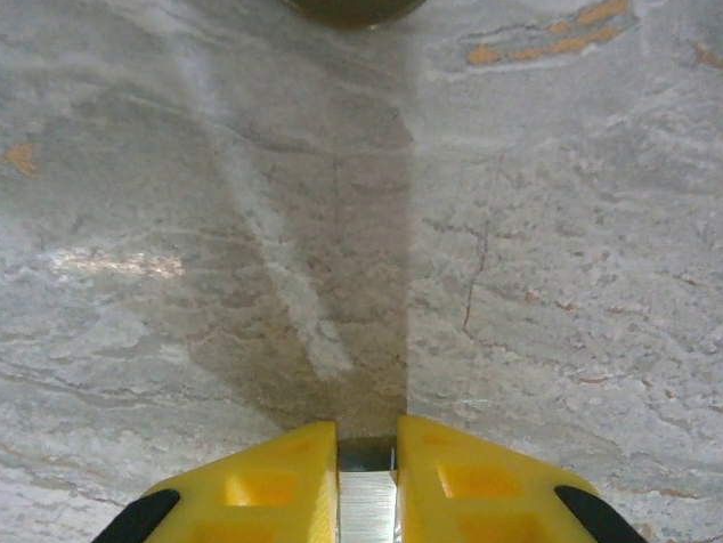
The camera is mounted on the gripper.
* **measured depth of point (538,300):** 3.2 in
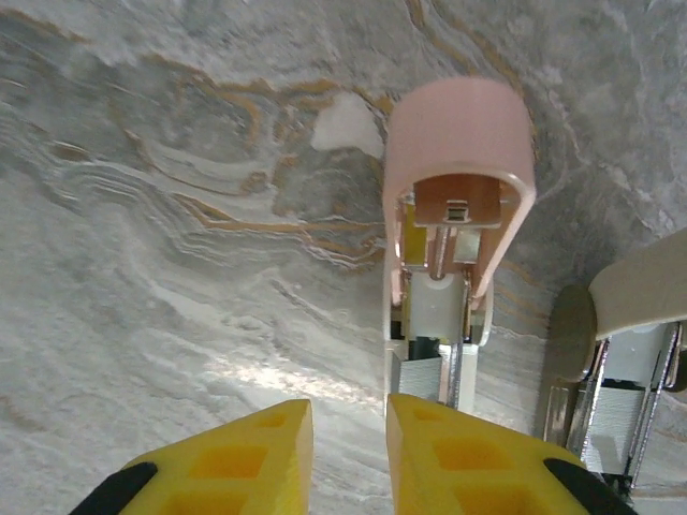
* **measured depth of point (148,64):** 5.1 in
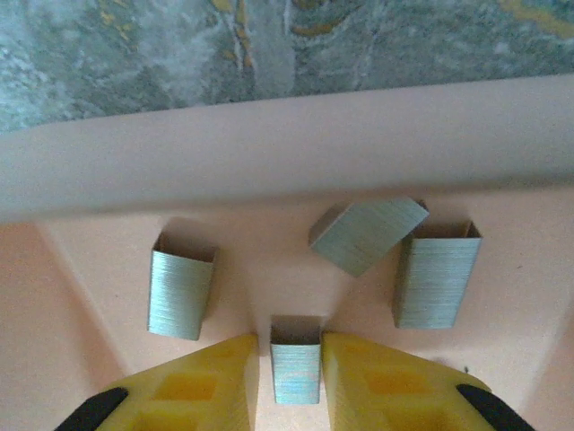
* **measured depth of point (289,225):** 2.7 in
